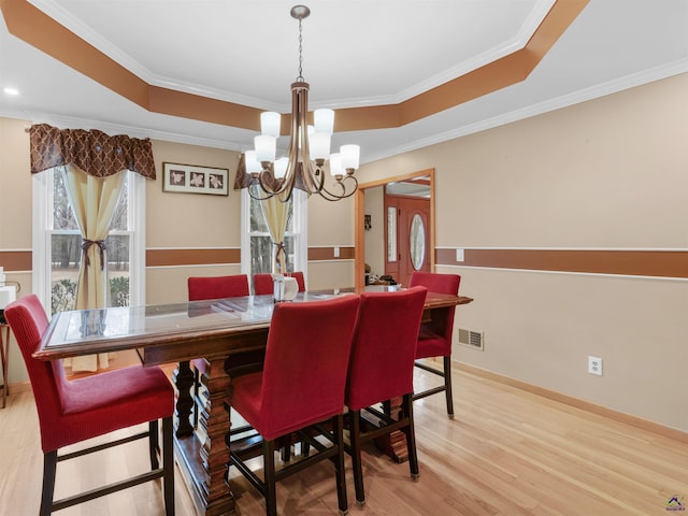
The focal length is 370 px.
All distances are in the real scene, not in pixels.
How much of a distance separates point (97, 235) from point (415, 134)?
3218 millimetres

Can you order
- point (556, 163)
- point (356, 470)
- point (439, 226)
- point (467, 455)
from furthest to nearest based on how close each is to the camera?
point (439, 226), point (556, 163), point (467, 455), point (356, 470)

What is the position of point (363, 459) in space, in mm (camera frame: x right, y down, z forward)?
(116, 1175, 2148)

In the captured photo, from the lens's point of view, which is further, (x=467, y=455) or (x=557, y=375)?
(x=557, y=375)

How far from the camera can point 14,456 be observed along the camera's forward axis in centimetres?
218

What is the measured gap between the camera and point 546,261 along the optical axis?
3.01 meters

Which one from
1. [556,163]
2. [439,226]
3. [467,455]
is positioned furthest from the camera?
[439,226]

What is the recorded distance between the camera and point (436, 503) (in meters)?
1.78

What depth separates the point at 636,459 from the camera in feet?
7.02

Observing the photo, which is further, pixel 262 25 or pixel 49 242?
pixel 49 242

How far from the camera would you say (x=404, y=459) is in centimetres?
213

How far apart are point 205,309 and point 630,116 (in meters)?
3.09

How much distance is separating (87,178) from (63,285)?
0.99 metres

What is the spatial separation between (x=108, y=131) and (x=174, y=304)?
7.11ft

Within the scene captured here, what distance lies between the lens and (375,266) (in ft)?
19.8

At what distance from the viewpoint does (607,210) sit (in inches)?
105

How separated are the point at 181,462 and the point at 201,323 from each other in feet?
3.01

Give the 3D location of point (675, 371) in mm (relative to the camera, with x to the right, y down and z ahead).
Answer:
(2133, 730, 2371)

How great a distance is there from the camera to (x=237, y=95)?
11.4 ft

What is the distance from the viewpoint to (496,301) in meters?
3.38

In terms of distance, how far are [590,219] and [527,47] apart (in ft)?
4.31

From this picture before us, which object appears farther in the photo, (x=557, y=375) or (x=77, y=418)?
(x=557, y=375)

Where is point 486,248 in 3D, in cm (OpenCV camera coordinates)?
(134, -9, 346)
